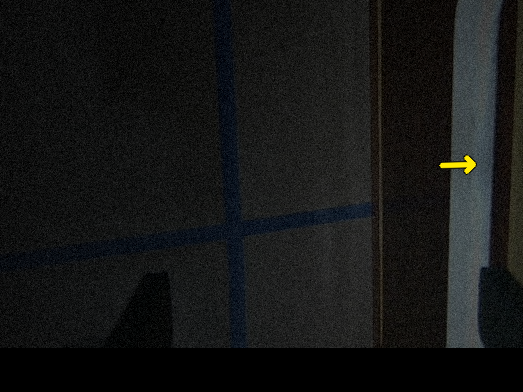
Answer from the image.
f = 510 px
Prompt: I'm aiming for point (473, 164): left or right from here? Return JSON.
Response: {"estimate": "right"}

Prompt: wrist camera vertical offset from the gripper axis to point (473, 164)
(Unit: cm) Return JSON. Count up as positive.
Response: {"up_cm": 3.7}

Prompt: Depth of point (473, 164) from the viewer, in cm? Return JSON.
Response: {"estimate_cm": 15.8}

